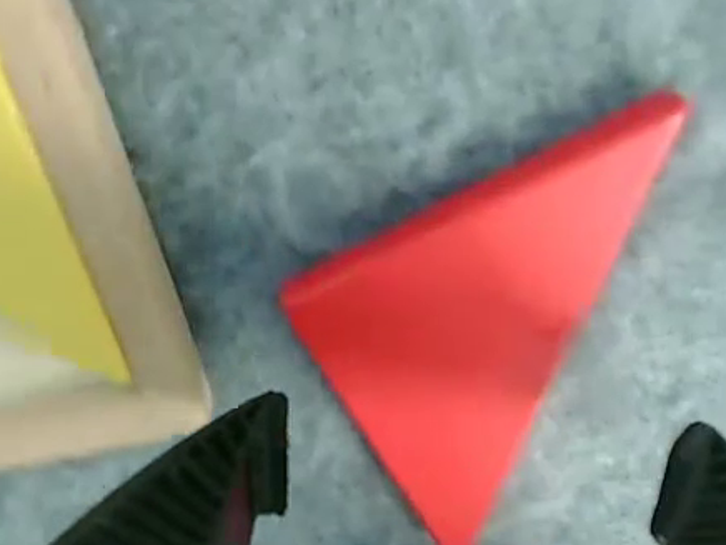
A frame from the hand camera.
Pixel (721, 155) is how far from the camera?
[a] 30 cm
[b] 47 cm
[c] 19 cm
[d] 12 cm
[d]
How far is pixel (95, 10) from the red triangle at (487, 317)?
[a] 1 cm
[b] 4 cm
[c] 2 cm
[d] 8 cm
[d]
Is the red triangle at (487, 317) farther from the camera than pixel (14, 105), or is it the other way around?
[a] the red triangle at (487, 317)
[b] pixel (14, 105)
[a]
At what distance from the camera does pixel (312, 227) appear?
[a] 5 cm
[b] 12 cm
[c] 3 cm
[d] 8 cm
[b]
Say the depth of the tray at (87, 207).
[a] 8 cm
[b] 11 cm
[b]
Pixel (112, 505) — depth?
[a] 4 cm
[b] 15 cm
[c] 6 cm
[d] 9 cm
[d]
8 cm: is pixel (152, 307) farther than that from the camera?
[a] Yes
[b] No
[a]
